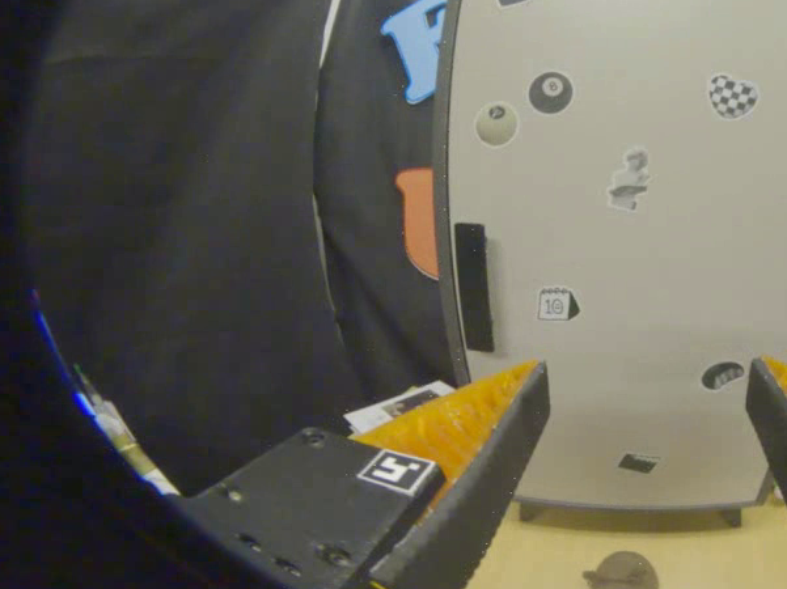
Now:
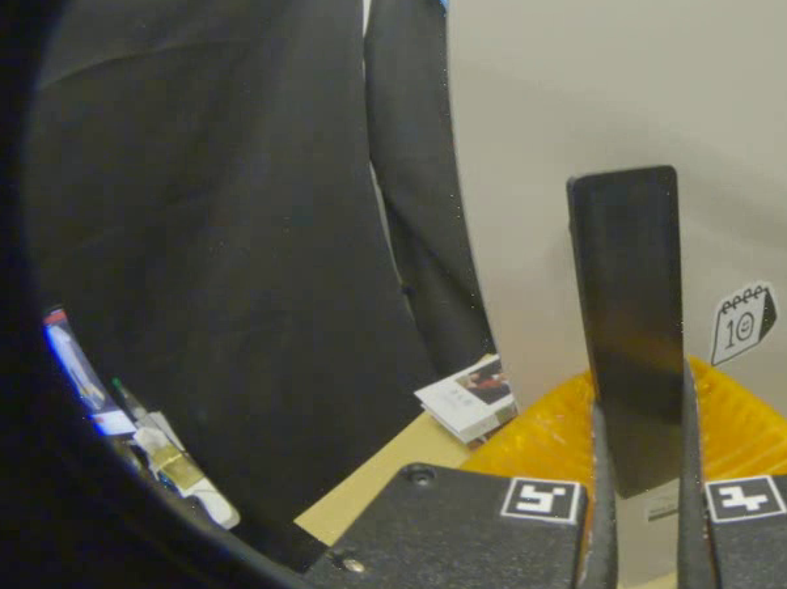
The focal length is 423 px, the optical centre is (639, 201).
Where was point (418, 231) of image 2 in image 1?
[351, 260]
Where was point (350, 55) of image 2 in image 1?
[306, 84]
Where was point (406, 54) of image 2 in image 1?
[356, 94]
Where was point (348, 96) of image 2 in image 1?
[301, 128]
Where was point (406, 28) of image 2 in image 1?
[360, 64]
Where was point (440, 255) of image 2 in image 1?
[369, 285]
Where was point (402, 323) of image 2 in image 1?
[333, 349]
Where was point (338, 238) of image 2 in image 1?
[280, 260]
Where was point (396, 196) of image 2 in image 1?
[334, 227]
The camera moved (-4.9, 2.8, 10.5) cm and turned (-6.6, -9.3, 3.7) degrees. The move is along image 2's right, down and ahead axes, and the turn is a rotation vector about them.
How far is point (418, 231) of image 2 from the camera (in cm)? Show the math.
Same point in image 1: (351, 260)
Lens distortion: too large to triangulate
Depth ≈ 92.5 cm
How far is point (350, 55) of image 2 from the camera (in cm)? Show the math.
Same point in image 1: (306, 84)
Lens distortion: too large to triangulate
Depth ≈ 81.2 cm
